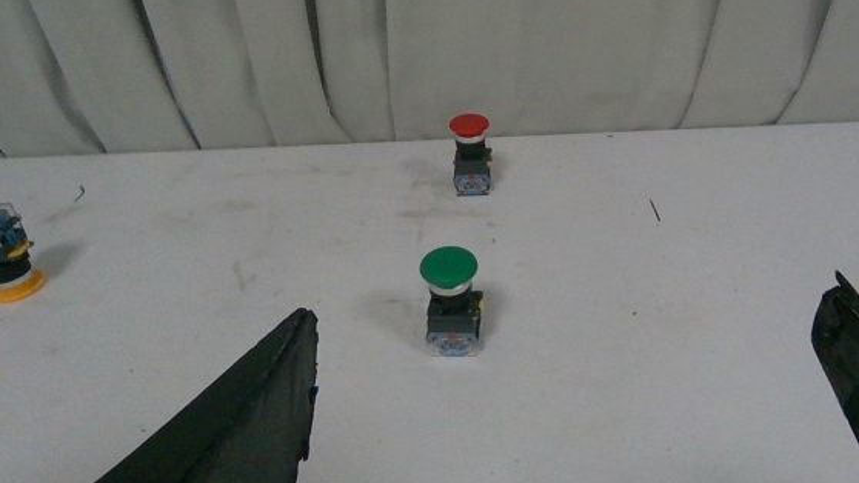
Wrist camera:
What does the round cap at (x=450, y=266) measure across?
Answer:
3.6 cm.
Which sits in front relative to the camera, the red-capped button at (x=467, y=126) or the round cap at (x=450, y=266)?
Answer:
The round cap.
